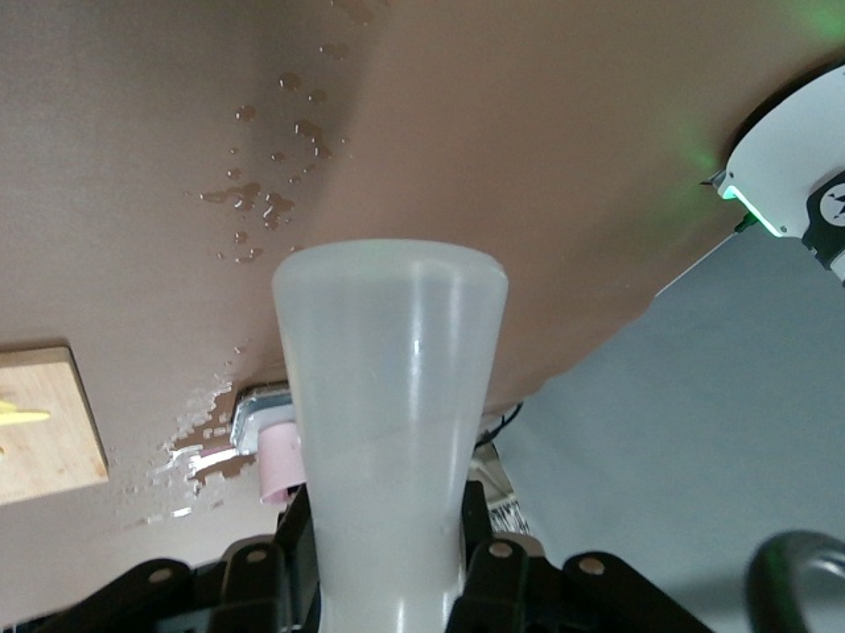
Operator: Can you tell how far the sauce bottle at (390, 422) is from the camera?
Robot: 11.8 centimeters.
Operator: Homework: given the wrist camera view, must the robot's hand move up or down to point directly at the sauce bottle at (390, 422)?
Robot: Up.
